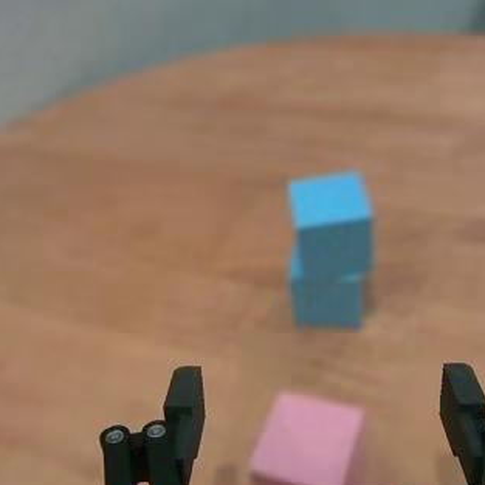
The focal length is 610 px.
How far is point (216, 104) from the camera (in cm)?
44.6
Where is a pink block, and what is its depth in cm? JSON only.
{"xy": [307, 443], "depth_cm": 18.9}
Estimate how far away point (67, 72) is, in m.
0.493
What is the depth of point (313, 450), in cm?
18.7
